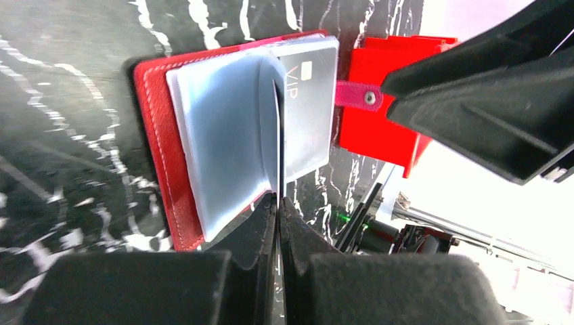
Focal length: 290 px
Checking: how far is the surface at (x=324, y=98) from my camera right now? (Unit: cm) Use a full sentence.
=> From where the picture was taken, the surface at (x=324, y=98) is about 21.1 centimeters away.
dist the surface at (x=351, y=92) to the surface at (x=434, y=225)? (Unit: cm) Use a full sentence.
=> The surface at (x=351, y=92) and the surface at (x=434, y=225) are 69.7 centimeters apart.
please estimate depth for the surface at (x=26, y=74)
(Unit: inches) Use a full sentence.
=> Relative to the camera, the surface at (x=26, y=74) sits at a depth of 3.5 inches.
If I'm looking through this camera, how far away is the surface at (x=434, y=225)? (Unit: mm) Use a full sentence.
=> The surface at (x=434, y=225) has a depth from the camera of 791 millimeters.
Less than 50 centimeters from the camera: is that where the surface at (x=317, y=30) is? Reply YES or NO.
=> YES
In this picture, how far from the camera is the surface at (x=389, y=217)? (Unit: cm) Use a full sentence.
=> Seen from the camera, the surface at (x=389, y=217) lies at a depth of 80.1 centimeters.
